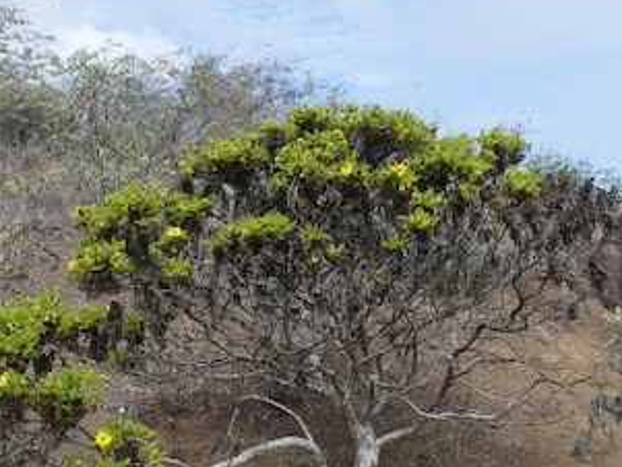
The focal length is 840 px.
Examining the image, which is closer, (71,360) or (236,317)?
(236,317)

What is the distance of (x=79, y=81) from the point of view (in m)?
10.2

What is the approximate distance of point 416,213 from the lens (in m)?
4.07

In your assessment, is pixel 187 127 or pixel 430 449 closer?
pixel 430 449

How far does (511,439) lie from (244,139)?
280 centimetres

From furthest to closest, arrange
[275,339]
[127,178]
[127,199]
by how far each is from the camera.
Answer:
[127,178] → [275,339] → [127,199]

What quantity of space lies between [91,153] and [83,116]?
89 centimetres

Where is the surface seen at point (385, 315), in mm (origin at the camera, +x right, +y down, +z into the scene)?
(576, 634, 6480)

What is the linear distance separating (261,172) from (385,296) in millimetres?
950

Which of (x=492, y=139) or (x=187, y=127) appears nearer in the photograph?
(x=492, y=139)

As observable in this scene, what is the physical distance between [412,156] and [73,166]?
6982 mm

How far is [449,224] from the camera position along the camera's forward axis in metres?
4.39

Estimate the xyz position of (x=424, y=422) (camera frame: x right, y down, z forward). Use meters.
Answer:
(0.69, 1.14, 5.01)

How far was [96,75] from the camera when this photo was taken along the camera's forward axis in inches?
396

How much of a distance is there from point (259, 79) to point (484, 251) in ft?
21.7

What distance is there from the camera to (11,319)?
387cm

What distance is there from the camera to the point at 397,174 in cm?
418

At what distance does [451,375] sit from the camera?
5.20m

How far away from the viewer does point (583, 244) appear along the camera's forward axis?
4850mm

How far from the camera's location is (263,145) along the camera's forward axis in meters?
4.68

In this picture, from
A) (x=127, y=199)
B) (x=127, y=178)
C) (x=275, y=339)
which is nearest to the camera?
(x=127, y=199)

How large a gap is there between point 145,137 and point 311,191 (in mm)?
6010

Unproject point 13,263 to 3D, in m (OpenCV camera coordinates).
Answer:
(-2.93, 0.30, 8.31)
